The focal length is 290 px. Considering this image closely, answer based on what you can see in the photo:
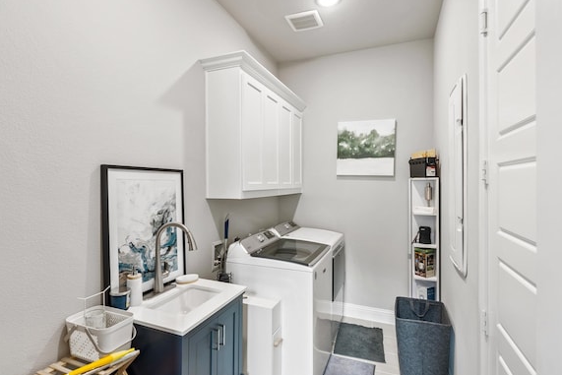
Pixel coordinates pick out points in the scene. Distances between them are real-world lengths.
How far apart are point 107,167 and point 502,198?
1.69m

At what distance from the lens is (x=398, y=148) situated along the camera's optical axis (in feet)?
10.00

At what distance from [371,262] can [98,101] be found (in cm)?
285

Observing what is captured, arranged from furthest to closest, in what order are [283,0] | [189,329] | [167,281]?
1. [283,0]
2. [167,281]
3. [189,329]

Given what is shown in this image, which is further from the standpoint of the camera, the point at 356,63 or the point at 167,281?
the point at 356,63

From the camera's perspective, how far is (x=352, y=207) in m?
3.21

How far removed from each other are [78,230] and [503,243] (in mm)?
1739

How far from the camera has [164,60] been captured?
176cm

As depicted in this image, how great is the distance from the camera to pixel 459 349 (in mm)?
1701

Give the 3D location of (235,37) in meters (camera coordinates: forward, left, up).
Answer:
(2.57, 0.41, 1.33)

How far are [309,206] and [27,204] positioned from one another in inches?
105

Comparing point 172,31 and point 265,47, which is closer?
point 172,31

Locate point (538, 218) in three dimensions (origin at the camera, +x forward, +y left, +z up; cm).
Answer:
(58, -51, -6)

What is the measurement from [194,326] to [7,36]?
1340mm

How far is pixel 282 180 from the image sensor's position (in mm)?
2811

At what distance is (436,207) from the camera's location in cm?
252

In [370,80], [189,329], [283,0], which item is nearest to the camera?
[189,329]

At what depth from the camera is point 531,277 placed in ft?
2.82

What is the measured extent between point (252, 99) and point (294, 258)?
124 cm

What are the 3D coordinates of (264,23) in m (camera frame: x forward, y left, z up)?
(2.62, 0.15, 1.49)

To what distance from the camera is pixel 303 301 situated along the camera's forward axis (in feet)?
6.39

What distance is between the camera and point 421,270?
2577mm
